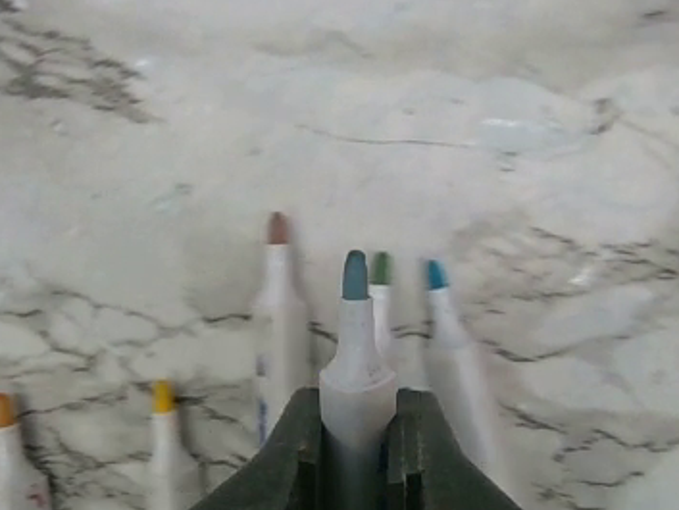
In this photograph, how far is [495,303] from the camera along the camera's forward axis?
6.89 inches

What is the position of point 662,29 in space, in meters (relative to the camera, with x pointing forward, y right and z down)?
(0.172, 0.074, -0.052)

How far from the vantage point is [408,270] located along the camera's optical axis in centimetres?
17.5

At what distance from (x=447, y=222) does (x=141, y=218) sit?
69 millimetres

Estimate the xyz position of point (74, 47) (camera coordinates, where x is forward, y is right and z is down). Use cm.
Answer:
(17.2, -5.7, -4.5)

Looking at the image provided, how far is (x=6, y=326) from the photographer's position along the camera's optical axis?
0.575 ft

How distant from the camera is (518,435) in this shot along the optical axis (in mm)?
177

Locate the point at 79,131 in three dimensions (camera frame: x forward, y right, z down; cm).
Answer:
(17.3, -5.6, -2.7)

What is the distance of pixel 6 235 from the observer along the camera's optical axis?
0.174 meters

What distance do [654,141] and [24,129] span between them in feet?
0.466

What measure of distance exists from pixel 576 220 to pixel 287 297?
6.9cm

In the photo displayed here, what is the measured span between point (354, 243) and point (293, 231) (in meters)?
0.014

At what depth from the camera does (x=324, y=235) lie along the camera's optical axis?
0.571 ft

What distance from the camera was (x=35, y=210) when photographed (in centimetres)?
17.4

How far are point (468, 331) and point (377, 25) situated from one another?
0.071m

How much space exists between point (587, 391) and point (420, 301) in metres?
0.046

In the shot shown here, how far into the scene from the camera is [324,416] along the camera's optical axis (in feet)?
0.398

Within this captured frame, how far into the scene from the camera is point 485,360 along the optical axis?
0.575 feet
